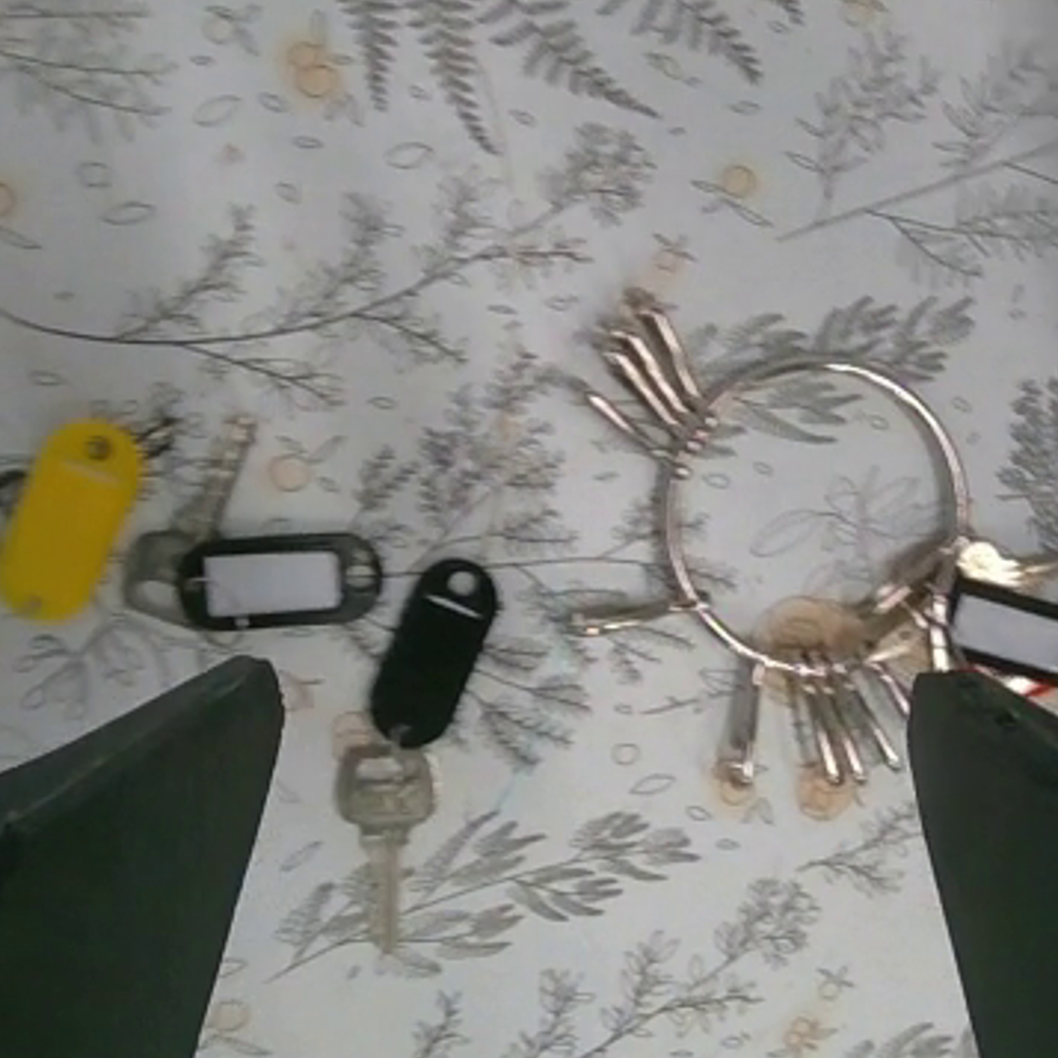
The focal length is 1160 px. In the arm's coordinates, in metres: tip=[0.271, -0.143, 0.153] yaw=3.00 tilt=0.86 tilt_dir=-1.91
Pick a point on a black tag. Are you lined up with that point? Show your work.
Black tag: pixel (437, 647)
Where the gripper would land if lowered vertically: (473, 601)
Offset right in the image ≈ -0.010 m
Offset up in the image ≈ -0.010 m
Image right, in the arm's axes = (cos(yaw), sin(yaw)) = (cos(3.00), sin(3.00)) = (-0.990, 0.141)
Image up, in the arm's axes = (-sin(yaw), cos(yaw)) = (-0.141, -0.990)
Move = offset right · image right + offset up · image up = -0.010 · (-0.990, 0.141) + (-0.010) · (-0.141, -0.990) = (0.011, 0.008) m
Target = tip + move = (0.271, -0.143) + (0.011, 0.008) = (0.282, -0.135) m
Distance to move = √(0.011² + 0.008²) = 0.014 m
Lined up (within 0.02 m)? 0.014 < 0.02, so yes
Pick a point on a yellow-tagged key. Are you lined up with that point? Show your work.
Yellow-tagged key: pixel (87, 472)
Where the gripper would land if lowered vertically: (473, 601)
Offset right in the image ≈ -0.089 m
Offset up in the image ≈ 0.032 m
Image right, in the arm's axes = (cos(yaw), sin(yaw)) = (cos(3.00), sin(3.00)) = (-0.990, 0.141)
Image up, in the arm's axes = (-sin(yaw), cos(yaw)) = (-0.141, -0.990)
Move = offset right · image right + offset up · image up = -0.089 · (-0.990, 0.141) + 0.032 · (-0.141, -0.990) = (0.084, -0.044) m
Target = tip + move = (0.271, -0.143) + (0.084, -0.044) = (0.355, -0.187) m
Distance to move = √(0.084² + (-0.044)²) = 0.095 m
Lined up (within 0.02 m)? 0.095 ≥ 0.02, so no
